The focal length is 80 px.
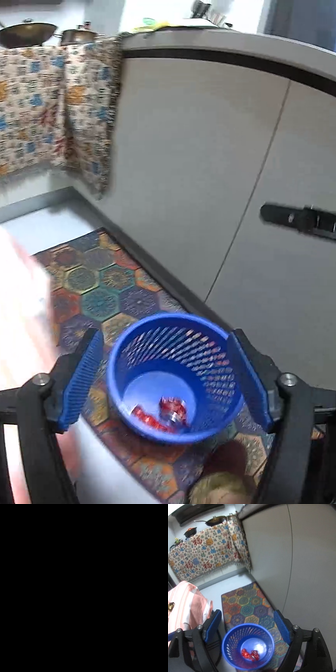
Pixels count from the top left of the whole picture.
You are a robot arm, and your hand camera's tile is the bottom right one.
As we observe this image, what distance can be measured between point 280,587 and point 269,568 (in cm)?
13.4

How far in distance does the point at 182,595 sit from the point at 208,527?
140.8 cm

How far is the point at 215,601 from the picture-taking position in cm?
88.2

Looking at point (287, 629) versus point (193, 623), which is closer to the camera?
point (287, 629)

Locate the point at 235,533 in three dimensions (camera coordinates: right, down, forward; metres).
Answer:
(-0.174, -0.596, 0.711)

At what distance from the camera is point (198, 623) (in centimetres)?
26.0

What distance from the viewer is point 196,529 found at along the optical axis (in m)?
0.820

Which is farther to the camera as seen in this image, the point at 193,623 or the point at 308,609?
the point at 308,609

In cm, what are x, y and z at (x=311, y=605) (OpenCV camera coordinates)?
(22.1, 6.4, 23.1)

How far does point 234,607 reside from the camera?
2.536ft

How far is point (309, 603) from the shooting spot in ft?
0.788

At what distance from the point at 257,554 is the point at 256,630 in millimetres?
509

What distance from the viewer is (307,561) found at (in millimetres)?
191

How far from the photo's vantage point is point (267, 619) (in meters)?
0.629

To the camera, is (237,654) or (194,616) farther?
(237,654)

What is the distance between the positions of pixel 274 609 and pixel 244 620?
286mm

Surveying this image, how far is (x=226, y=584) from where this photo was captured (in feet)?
3.632
